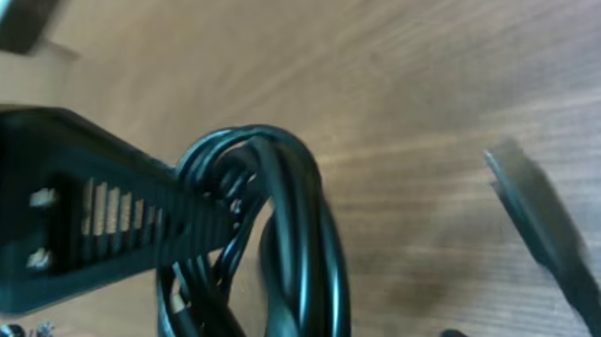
Suppose the loose plug located at (527, 190) gets bumped leftward in the photo. Does that move it toward the centre? yes
A hand sweeping in sideways from the left side of the frame would come level with which one first, the coil located at (291, 269) or the loose plug located at (527, 190)? the coil
When rendering a z-buffer whose values increase with distance from the camera, which has the smaller value, the coil located at (291, 269) or the loose plug located at (527, 190)? the coil
Turn the image upside down: which of the loose plug located at (527, 190) or the coil located at (291, 269) would now appear lower? the loose plug
Trimming the image from the top edge downward, which of the loose plug located at (527, 190) or the coil located at (291, 269) stays visible longer? the coil
A shout from the camera bounces off each object. Which of the coil located at (291, 269) or the loose plug located at (527, 190) sends its echo back slower? the loose plug
